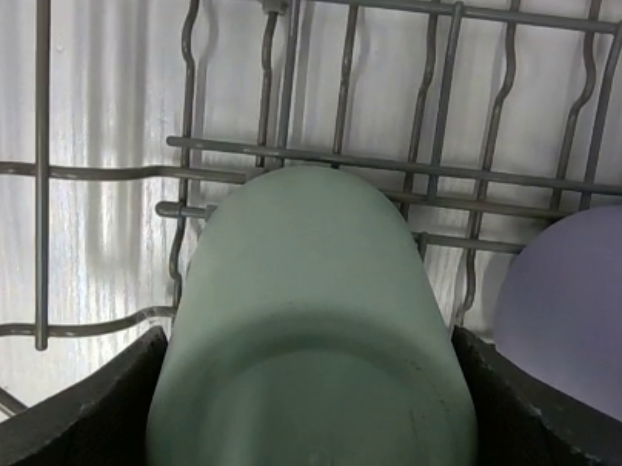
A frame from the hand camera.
Looking at this photo, what's the depth of the point at (413, 177) in inches? Just the number.
9.1
The point at (273, 428) or the point at (31, 320): which one is farther away from the camera?
point at (31, 320)
Next, the distance between the point at (344, 432) and the point at (273, 428). Give it in inches. Just the number.
0.5
Checking: how far is the point at (436, 360) from my camera right now in inches? Just the number.
4.2
Between the point at (344, 432) and the point at (576, 439), which is further from where the shot was taken?
point at (344, 432)
How far does the camera sit from the point at (519, 443) in inches? Just the number.
3.7
Compute the norm of the vector from the point at (436, 360) to the point at (413, 177). Give it in inches. Just the number.
5.3
